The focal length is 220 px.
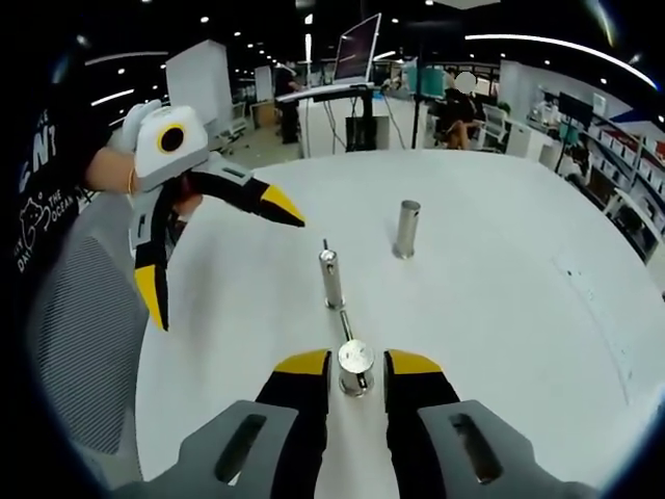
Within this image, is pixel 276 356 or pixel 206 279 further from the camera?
pixel 206 279

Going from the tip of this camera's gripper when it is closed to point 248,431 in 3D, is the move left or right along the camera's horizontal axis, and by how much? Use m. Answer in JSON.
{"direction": "left", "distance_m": 0.031}

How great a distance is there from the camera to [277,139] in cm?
344.2

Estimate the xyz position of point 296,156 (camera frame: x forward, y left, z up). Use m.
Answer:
(2.660, 0.656, 1.288)

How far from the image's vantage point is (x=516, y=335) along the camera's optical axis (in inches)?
6.32

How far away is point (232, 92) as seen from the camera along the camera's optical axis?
314.0 cm

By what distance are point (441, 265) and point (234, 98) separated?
16.632 feet

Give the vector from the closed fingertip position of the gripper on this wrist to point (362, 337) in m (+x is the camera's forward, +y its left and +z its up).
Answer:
(0.054, -0.009, -0.009)

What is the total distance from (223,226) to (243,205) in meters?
0.158

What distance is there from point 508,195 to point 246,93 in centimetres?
518.1

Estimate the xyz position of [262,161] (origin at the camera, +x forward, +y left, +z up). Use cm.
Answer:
(264.6, 113.7, 125.1)

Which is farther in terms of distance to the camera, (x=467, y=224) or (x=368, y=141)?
(x=368, y=141)

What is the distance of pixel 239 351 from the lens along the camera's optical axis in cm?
16.8

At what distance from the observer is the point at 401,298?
0.206 m

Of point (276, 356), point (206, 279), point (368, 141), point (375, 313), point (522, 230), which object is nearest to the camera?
point (276, 356)

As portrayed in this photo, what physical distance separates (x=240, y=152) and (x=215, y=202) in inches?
140.94

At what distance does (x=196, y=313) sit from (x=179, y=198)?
12.6cm

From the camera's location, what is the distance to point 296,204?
1.109 feet

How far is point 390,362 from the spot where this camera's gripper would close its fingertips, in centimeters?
3.6

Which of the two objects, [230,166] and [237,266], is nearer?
[230,166]

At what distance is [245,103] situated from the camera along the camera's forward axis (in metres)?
3.379

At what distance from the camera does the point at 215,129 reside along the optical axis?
113.10 inches

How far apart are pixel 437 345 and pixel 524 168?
2.319ft

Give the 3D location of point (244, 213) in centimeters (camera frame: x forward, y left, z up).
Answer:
(33.2, 16.7, 6.7)

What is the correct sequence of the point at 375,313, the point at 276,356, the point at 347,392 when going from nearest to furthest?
the point at 347,392
the point at 276,356
the point at 375,313

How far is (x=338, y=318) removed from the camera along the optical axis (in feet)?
0.636

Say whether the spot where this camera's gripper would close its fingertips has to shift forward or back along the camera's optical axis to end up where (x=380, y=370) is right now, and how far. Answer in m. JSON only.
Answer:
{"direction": "forward", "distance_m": 0.031}
